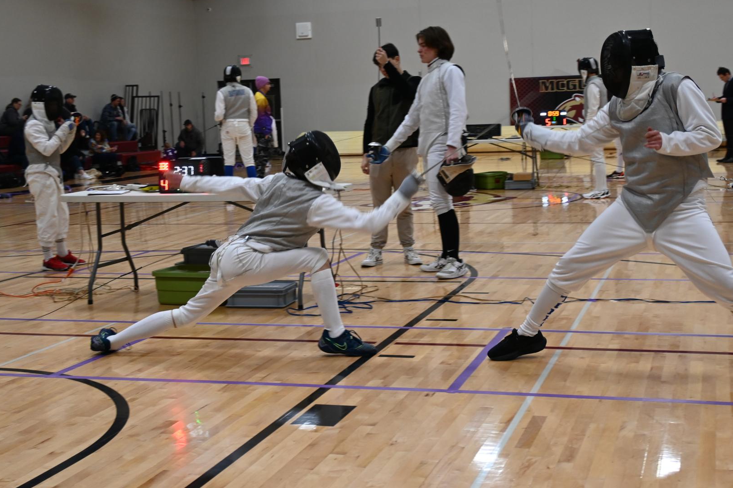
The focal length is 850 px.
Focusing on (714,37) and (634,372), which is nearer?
(634,372)

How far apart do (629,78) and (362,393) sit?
1647 mm

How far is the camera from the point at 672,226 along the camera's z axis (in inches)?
131

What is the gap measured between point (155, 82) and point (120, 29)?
5.17ft

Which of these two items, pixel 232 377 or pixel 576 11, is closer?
pixel 232 377

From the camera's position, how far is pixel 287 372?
12.4 ft

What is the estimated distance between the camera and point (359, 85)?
20.2m

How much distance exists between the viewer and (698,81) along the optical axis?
18144 mm

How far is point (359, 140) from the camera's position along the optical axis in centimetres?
2002

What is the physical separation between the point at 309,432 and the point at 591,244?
1.37 m

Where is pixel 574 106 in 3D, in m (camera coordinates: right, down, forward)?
(4.21, -2.78, 17.30)

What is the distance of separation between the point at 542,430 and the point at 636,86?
4.63 feet

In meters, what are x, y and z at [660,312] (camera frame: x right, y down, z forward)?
(1.58, 0.37, 4.59)

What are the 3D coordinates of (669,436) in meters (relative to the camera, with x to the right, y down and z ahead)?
(1.02, 0.65, 2.86)

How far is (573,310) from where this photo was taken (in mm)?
4690

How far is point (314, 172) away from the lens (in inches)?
149

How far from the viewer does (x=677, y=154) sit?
3230 millimetres

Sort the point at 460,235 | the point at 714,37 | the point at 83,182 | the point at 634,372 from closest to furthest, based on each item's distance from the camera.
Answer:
the point at 634,372, the point at 460,235, the point at 83,182, the point at 714,37

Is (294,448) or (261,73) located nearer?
(294,448)

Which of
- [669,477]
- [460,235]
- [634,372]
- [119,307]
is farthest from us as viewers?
[460,235]

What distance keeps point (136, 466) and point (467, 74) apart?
1743 cm

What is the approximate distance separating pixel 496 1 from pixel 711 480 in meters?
17.4

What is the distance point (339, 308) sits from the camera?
15.5 ft
